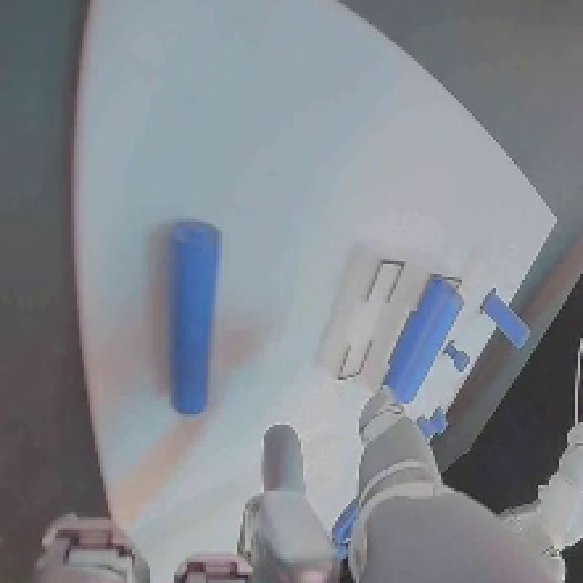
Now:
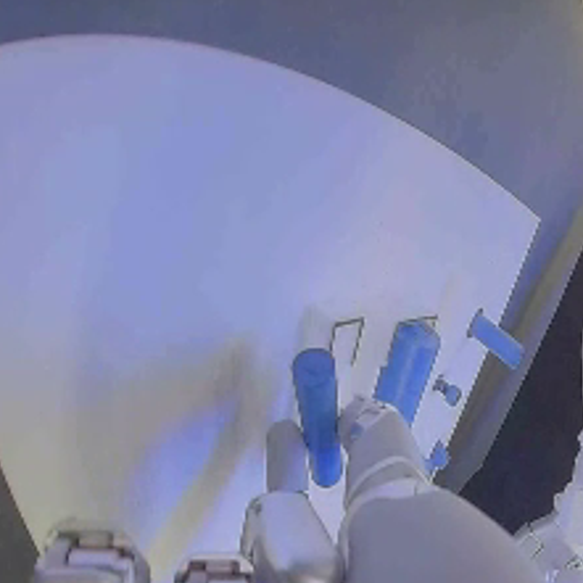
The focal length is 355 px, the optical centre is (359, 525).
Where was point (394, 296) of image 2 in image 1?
[427, 252]
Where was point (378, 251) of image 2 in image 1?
[421, 210]
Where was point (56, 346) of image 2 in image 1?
[164, 205]
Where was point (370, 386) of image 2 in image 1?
[398, 327]
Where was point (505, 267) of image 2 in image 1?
[520, 255]
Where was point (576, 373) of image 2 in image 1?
[571, 373]
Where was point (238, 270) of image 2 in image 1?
[316, 192]
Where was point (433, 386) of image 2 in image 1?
[445, 349]
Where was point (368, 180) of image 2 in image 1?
[424, 147]
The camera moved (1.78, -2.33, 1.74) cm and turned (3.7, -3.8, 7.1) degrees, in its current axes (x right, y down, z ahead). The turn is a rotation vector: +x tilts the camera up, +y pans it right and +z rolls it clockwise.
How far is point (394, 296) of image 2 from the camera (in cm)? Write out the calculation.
Same point in image 1: (427, 252)
Lens distortion: too large to triangulate
Estimated depth ≈ 16.5 cm
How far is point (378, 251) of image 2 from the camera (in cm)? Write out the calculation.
Same point in image 1: (421, 210)
Lens distortion: too large to triangulate
Estimated depth ≈ 13.9 cm
